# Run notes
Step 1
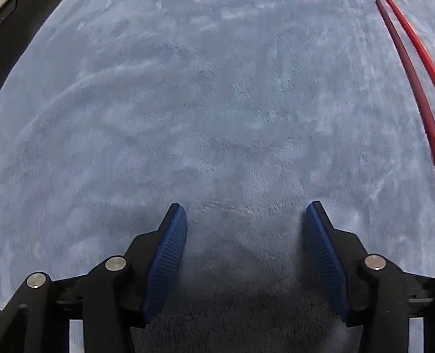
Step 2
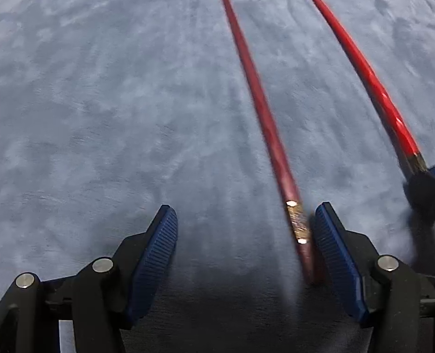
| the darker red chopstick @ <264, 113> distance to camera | 150 millimetres |
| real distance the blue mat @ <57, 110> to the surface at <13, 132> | 35 millimetres |
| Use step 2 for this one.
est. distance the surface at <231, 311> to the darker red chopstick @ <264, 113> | 101 millimetres |
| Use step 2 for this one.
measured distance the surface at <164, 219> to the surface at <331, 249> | 65 millimetres |
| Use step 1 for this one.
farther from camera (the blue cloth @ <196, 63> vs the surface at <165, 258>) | the blue cloth @ <196, 63> |
